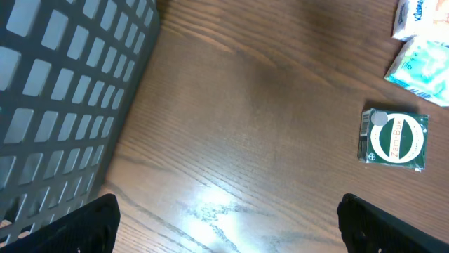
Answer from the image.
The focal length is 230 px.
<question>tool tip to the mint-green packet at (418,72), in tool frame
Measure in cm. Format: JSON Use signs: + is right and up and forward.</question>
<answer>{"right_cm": 21.6, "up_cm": 1.6, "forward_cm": 18.3}</answer>
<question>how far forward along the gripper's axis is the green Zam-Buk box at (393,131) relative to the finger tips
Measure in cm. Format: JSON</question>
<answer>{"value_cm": 15.8}</answer>
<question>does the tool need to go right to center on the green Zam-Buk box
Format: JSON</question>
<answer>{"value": true}</answer>
